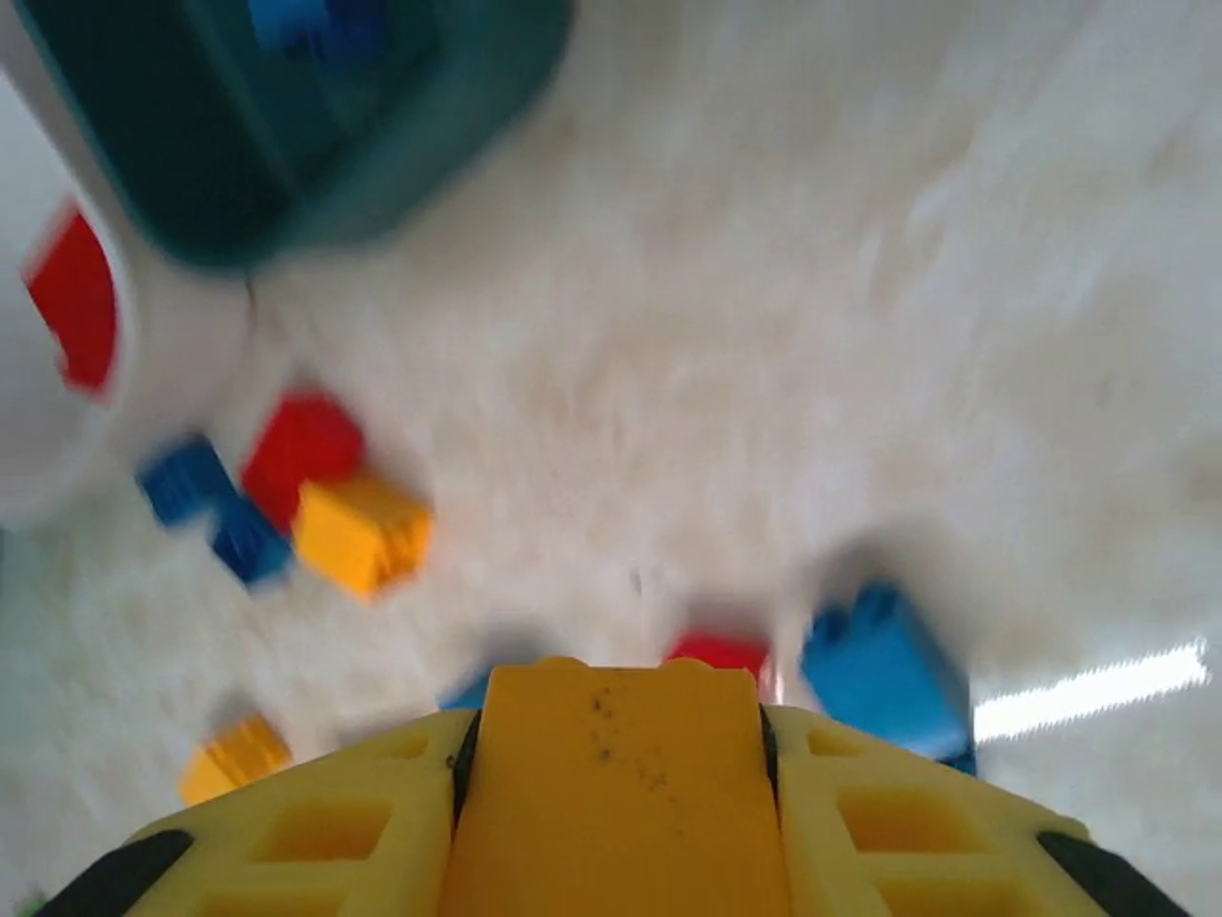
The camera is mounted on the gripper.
[INFO] closer: the blue brick located at x=249, y=543 or the orange lego located at x=363, y=533: the orange lego
[INFO] the blue lego located at x=184, y=482 physical width: 36 mm
[INFO] true width of the orange lego located at x=363, y=533: 52 mm
[INFO] the blue lego located at x=184, y=482 distance from lens: 334 mm
